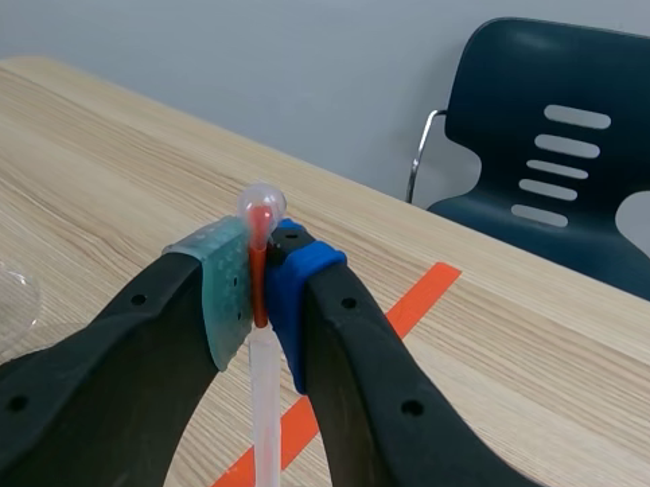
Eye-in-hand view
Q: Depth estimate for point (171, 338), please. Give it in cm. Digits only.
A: 8.9
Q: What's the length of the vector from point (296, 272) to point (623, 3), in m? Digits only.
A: 1.003
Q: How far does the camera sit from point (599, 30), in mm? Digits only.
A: 852
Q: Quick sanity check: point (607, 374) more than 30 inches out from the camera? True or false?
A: false
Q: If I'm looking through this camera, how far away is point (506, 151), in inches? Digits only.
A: 37.5
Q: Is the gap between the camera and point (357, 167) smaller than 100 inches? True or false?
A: true
